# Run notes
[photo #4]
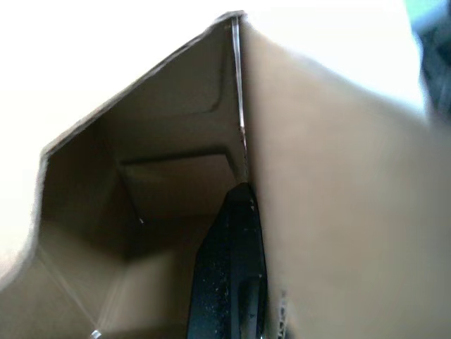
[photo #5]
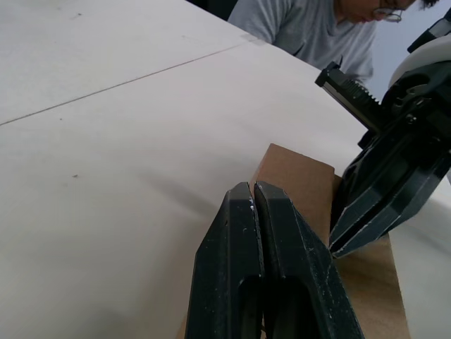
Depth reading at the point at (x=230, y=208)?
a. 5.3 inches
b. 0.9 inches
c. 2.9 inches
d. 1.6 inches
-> c.
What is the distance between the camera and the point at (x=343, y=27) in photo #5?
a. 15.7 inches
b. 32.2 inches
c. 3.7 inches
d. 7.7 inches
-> b.
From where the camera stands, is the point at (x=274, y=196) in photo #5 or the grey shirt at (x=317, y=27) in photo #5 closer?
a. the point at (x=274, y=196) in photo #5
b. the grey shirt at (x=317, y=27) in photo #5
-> a.
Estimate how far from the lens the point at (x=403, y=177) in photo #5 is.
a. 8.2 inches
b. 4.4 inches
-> b.
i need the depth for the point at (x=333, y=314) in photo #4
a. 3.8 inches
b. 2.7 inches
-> b.
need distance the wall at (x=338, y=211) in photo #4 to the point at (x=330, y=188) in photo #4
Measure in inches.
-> 0.3 inches.
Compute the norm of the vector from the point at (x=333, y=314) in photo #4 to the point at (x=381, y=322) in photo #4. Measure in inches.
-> 0.4 inches.
